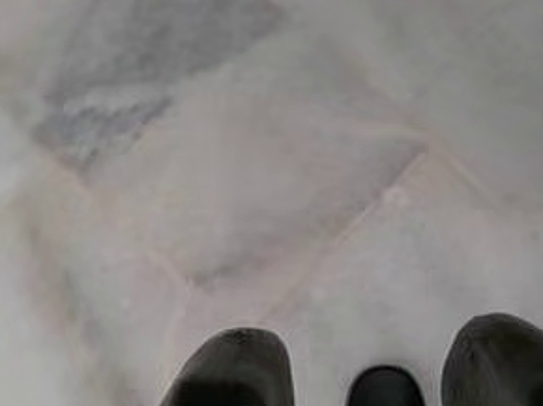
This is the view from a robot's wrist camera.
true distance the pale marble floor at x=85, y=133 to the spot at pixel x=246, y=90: 0.157 meters.
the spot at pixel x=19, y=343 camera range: 0.712 meters.
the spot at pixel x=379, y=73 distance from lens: 0.718 meters.
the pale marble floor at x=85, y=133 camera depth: 0.744 meters.
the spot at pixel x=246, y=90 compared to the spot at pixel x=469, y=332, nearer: The spot at pixel x=469, y=332.
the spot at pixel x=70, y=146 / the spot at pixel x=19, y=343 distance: 0.189 meters.
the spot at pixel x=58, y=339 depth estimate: 0.707 meters.
